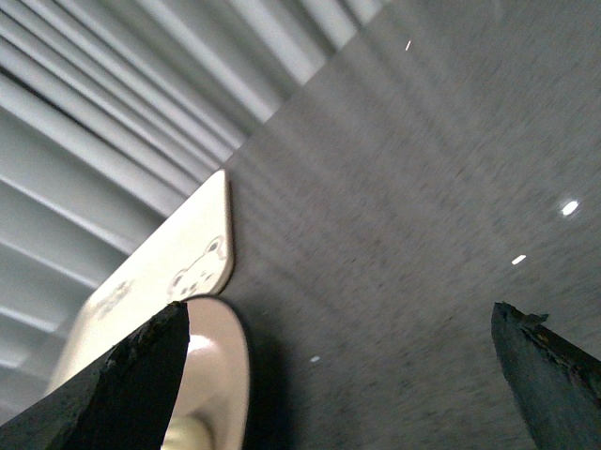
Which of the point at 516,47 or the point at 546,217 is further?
the point at 516,47

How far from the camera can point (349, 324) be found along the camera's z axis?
245 millimetres

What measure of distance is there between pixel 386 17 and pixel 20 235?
0.70m

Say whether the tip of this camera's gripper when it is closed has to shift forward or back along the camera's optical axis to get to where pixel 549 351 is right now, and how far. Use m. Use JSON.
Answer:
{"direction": "back", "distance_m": 0.022}

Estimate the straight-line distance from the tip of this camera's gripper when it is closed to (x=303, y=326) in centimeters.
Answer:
18.2

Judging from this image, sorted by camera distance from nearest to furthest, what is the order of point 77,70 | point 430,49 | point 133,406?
point 133,406
point 430,49
point 77,70

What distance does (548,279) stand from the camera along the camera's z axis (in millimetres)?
176

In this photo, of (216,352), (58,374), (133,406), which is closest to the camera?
(133,406)

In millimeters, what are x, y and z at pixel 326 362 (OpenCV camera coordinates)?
(16, 86, 240)

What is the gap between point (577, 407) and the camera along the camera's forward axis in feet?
0.24

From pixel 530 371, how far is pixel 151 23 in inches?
23.90

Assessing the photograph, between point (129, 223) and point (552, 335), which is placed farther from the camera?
point (129, 223)

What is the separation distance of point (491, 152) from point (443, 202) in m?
0.05

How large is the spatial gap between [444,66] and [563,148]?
0.18 m

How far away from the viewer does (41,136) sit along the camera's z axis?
593 millimetres

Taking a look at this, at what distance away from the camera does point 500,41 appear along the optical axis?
1.036 feet

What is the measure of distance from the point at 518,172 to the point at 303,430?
20.3 cm

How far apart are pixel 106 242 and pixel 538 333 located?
0.77 meters

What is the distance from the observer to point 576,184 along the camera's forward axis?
19.6cm

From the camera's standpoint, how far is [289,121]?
1.838 ft

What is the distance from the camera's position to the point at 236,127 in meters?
0.62

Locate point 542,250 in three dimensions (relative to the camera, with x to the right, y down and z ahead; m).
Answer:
(0.122, 0.011, 0.187)

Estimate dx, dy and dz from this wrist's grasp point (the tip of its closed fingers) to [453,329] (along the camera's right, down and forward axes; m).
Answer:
(0.072, 0.030, 0.094)

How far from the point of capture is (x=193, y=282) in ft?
1.44

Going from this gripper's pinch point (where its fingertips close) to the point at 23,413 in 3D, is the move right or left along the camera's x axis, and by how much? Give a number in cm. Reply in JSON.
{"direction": "left", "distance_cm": 5.3}

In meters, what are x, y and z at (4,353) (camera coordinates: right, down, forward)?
(-0.648, 0.272, 0.810)
